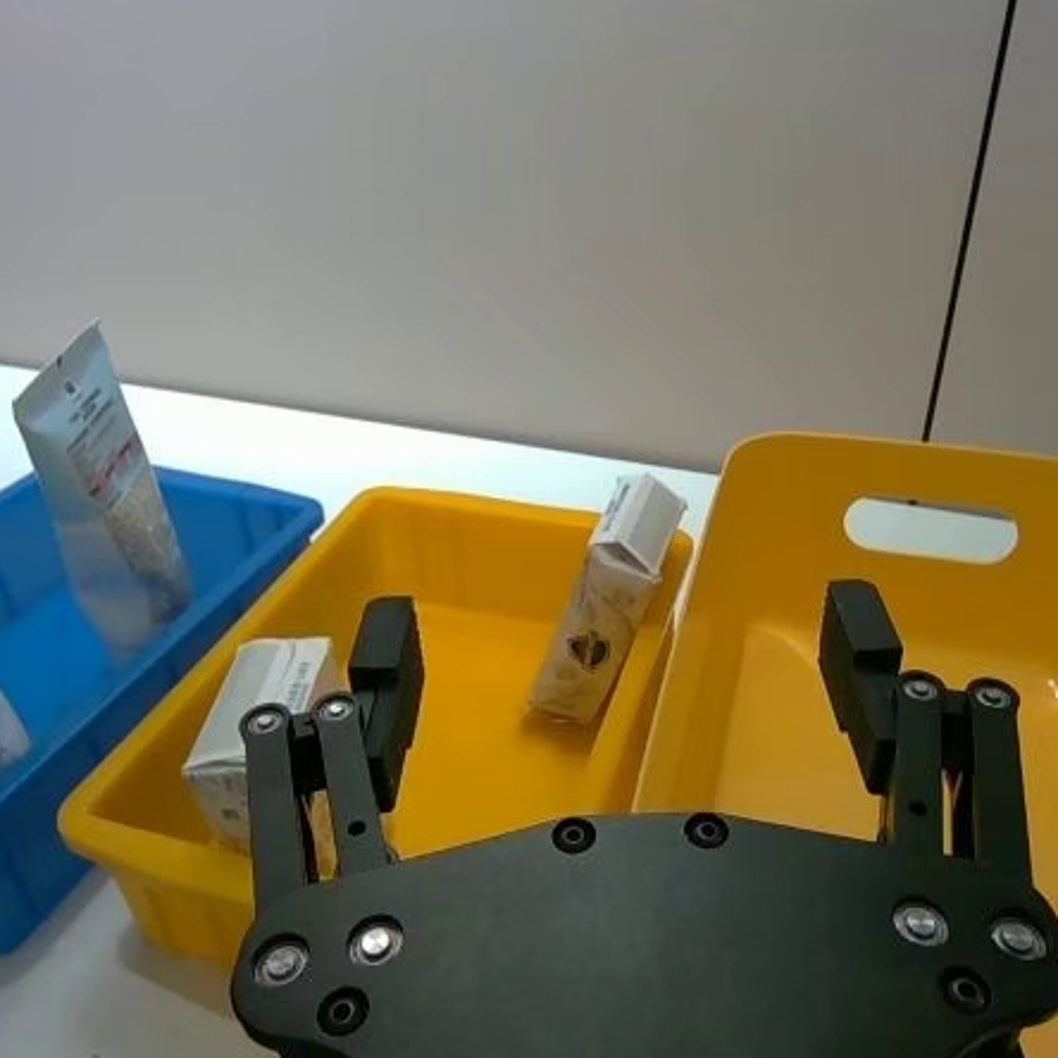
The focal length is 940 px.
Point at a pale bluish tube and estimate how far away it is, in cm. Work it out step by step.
Pixel: (103, 465)
Opposite edges: (48, 511), (156, 474)
Apparent span = √((156 − 48)² + (511 − 474)²) = 114 px
Physical span ≈ 5.1 cm
Distance from the camera = focal length × physical span / apparent span = 940 × 5.1 / 114 = 42.1 cm
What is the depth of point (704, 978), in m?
0.105
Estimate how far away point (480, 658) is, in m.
0.492
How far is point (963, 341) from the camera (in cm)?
52.4
